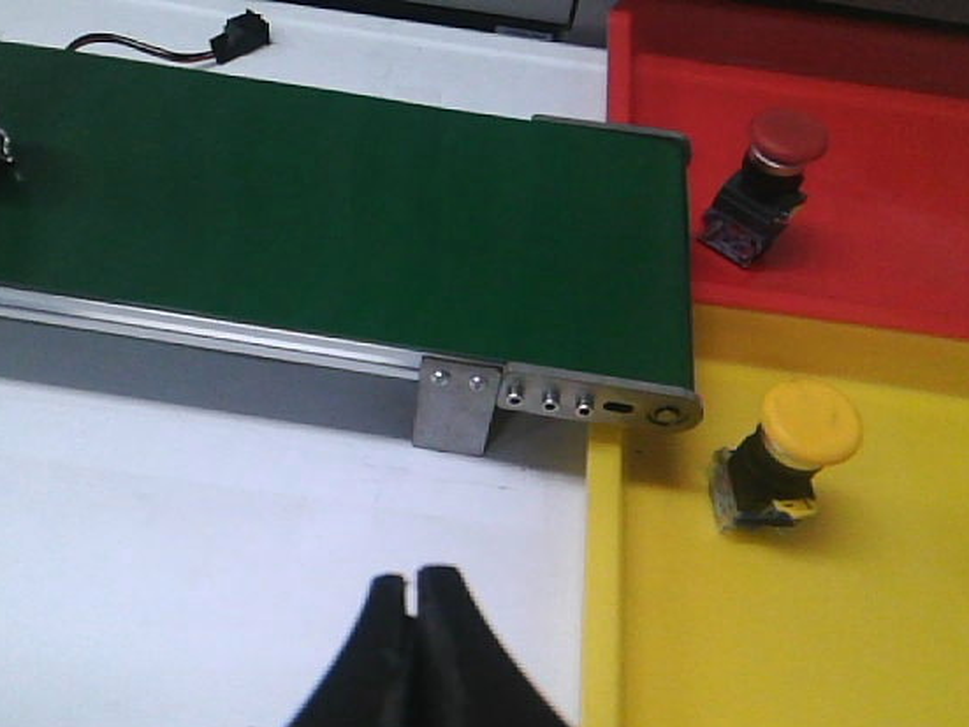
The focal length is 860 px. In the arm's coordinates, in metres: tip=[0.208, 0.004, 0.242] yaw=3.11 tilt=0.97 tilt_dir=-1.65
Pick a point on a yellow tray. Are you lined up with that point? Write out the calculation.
Yellow tray: at (836, 706)
Going straight down, the gripper lands: below the image
Gap right in the image ≈ 0.175 m
Gap up in the image ≈ 0.059 m
Image right, in the arm's axes = (cos(yaw), sin(yaw)) = (cos(3.11), sin(3.11)) = (-1.000, 0.032)
Image up, in the arm's axes = (-sin(yaw), cos(yaw)) = (-0.032, -1.000)
Move = gap right · image right + gap up · image up = 0.175 · (-1.000, 0.032) + 0.059 · (-0.032, -1.000) = (-0.177, -0.053) m
Target = tip + move = (0.208, 0.004) + (-0.177, -0.053) = (0.031, -0.049) m
Distance to move = √((-0.177)² + (-0.053)²) = 0.185 m
Lined up (within 0.02 m)? 0.185 ≥ 0.02, so no
